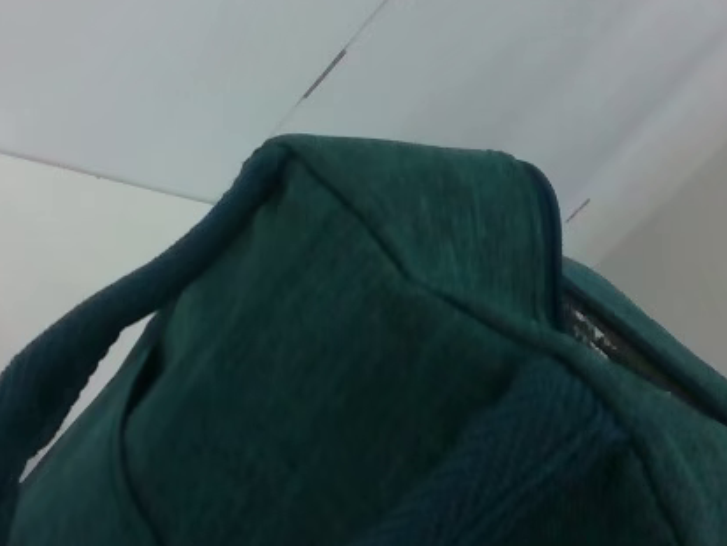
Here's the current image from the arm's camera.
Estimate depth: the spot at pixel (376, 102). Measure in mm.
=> 827
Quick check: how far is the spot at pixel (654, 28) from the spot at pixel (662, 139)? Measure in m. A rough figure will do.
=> 0.37
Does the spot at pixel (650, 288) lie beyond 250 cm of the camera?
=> nope
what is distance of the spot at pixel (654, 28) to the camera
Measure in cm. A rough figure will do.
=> 111
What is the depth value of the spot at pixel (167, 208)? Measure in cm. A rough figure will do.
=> 71
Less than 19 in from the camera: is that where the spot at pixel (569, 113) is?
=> nope
